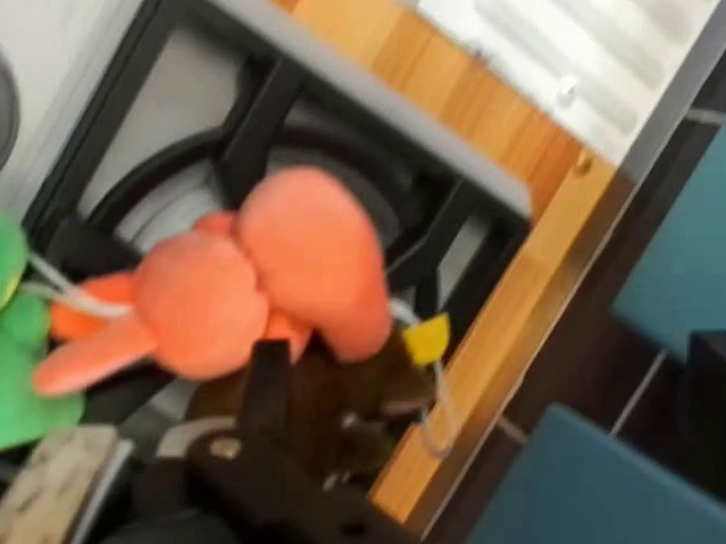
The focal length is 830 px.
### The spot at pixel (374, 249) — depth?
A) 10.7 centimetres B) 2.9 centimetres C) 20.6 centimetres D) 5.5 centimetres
C

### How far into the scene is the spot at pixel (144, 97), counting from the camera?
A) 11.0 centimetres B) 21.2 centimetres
B

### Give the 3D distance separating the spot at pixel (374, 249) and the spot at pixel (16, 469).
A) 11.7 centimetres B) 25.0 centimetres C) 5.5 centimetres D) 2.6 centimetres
A

